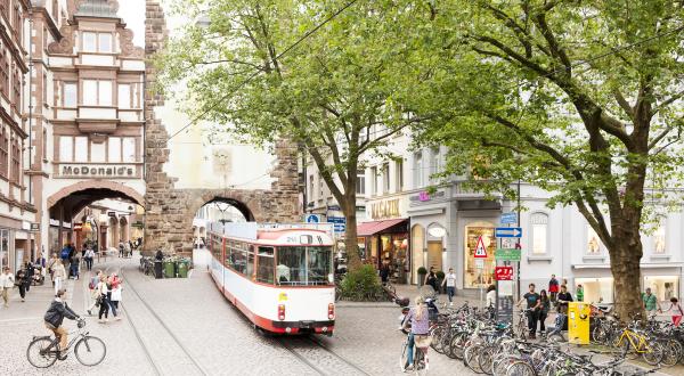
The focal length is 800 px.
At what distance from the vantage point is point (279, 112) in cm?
2809

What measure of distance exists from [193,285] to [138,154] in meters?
12.6

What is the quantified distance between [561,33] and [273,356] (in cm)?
969

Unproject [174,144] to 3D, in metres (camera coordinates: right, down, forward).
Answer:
(-9.21, -2.42, 43.88)

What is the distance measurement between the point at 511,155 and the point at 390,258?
22.0 meters

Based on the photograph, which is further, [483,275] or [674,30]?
[483,275]

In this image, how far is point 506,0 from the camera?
59.4 ft

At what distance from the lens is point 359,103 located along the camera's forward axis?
26.0m

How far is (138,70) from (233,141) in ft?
24.4

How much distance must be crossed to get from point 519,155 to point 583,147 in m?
1.79

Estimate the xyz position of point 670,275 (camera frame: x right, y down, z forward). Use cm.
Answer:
(1547, 410, 3744)

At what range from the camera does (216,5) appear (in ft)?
99.2

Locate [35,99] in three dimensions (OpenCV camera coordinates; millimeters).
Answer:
(-16056, -4634, 41750)

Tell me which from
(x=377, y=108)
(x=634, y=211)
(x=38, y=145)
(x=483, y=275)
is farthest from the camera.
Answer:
(x=38, y=145)

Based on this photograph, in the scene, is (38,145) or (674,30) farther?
(38,145)

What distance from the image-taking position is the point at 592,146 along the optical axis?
1934 cm

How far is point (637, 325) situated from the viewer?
738 inches

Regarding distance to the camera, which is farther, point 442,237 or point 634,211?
point 442,237

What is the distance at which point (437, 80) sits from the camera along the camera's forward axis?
18984 mm

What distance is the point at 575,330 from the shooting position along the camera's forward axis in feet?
66.3

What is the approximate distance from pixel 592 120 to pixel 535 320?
5.97 metres

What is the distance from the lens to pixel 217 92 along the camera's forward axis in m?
30.6

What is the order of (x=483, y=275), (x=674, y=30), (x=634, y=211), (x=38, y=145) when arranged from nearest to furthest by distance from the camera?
1. (x=674, y=30)
2. (x=634, y=211)
3. (x=483, y=275)
4. (x=38, y=145)
